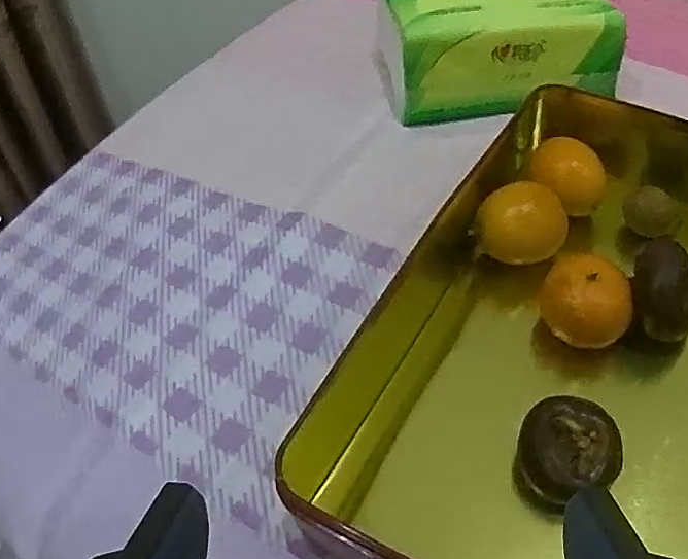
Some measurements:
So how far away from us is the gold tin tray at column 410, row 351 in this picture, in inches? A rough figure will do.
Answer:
Looks like 10 inches.
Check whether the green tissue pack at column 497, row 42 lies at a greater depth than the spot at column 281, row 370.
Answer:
yes
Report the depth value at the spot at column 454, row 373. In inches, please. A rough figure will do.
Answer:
10 inches or so.
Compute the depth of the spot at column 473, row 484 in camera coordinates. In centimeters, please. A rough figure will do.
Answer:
Maybe 22 centimeters.
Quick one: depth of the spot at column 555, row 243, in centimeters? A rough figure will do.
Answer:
Somewhere near 26 centimeters.
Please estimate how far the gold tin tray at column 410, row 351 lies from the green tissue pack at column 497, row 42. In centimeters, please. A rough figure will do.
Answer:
Around 18 centimeters, point to point.
